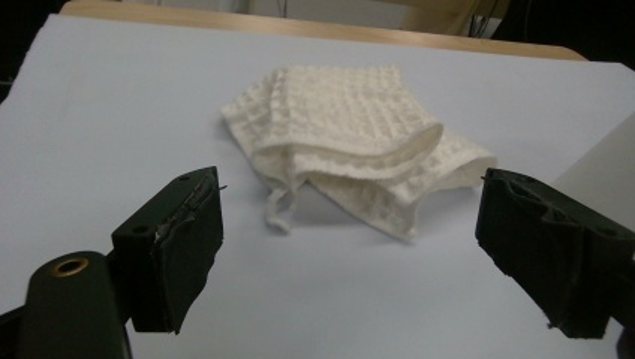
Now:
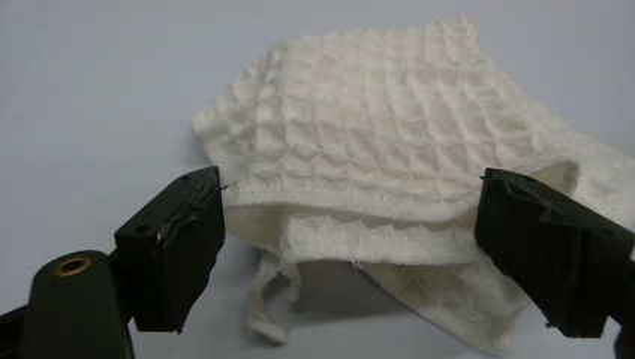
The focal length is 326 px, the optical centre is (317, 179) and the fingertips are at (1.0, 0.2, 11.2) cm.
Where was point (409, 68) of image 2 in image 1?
[358, 90]
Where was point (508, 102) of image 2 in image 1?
[412, 109]
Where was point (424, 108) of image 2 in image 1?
[367, 110]
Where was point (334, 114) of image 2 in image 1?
[316, 106]
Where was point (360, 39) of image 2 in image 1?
[329, 72]
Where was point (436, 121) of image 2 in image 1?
[373, 116]
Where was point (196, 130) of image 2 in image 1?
[226, 116]
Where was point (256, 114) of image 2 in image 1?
[270, 104]
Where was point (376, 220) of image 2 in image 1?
[341, 157]
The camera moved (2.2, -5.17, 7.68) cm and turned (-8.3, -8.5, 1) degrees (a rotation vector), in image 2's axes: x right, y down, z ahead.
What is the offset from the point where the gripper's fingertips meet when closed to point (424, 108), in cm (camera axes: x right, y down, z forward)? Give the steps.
In image 1: (367, 110)
Lens distortion: small
Corrected for the turn = (367, 110) rotated by (8.3, 8.5, -1) degrees = (420, 54)
Disparity in y = 54 - 108 = -54 px
Pixels from centre = 54 - 179 = -125 px
Depth = (focal length * move down - pixels from centre * move ahead) / disparity = (326 * (-5.17) - (-125) * 7.68) / (-54) = (-1685.42 - (-960)) / (-54) = -725.42 / (-54) = 13.4 cm
Right of the camera = (x - centre x) * depth / focal length = (424 - 317) * 13.4 / 326 = 4.4 cm
Down from the camera = (y - centre y) * depth / focal length = (108 - 179) * 13.4 / 326 = -2.9 cm
Offset = (right, down, depth) - fingertips = (4.4, -2.9, 13.4) - (1.0, 0.2, 11.2) = (3.4, -3.1, 2.2) cm
Between the fingers? no
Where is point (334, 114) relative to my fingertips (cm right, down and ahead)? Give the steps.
In image 1: (316, 106)
Lens distortion: small
Corrected for the turn = (316, 106) rotated by (8.3, 8.5, -1) degrees = (364, 53)
Disparity in y = 53 - 114 = -61 px
Pixels from centre = 53 - 179 = -126 px
Depth = (focal length * move down - pixels from centre * move ahead) / disparity = (326 * (-5.17) - (-126) * 7.68) / (-61) = (-1685.42 - (-967.68)) / (-61) = -717.74 / (-61) = 11.8 cm
Right of the camera = (x - centre x) * depth / focal length = (334 - 317) * 11.8 / 326 = 0.6 cm
Down from the camera = (y - centre y) * depth / focal length = (114 - 179) * 11.8 / 326 = -2.4 cm
Offset = (right, down, depth) - fingertips = (0.6, -2.4, 11.8) - (1.0, 0.2, 11.2) = (-0.4, -2.6, 0.6) cm
Between the fingers? no
